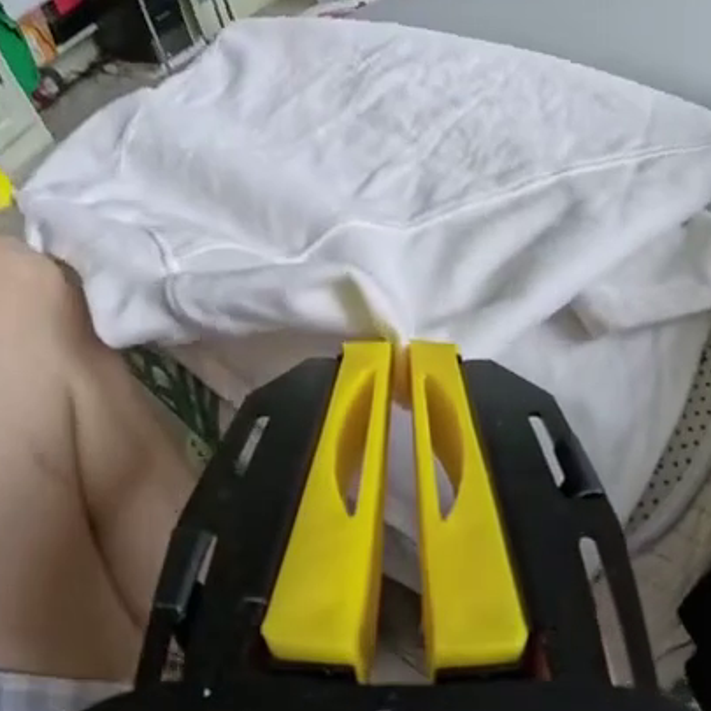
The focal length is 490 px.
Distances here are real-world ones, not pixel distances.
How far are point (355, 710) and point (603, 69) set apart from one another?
56.0 cm

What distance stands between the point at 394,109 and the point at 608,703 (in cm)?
39.4

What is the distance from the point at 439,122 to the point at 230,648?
1.185 ft

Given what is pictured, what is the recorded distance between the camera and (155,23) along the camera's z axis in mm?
1881

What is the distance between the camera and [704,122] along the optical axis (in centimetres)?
30.3

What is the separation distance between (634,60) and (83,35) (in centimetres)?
275.1

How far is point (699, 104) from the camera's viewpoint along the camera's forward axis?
0.368 m

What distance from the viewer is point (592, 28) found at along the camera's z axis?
1.567 feet

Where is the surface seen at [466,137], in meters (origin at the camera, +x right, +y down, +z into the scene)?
(0.076, -0.155, 0.325)

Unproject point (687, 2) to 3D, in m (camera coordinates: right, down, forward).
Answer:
(0.480, -0.530, 0.515)

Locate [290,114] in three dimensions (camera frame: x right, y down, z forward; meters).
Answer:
(-0.058, -0.205, 0.394)

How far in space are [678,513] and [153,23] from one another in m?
2.545

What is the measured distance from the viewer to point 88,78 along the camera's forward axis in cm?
229.4

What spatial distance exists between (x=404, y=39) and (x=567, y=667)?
1.644 feet

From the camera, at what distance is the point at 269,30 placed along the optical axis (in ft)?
1.621

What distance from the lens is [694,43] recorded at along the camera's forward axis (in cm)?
43.9

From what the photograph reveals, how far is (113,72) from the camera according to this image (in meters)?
2.239

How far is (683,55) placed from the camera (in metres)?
0.423
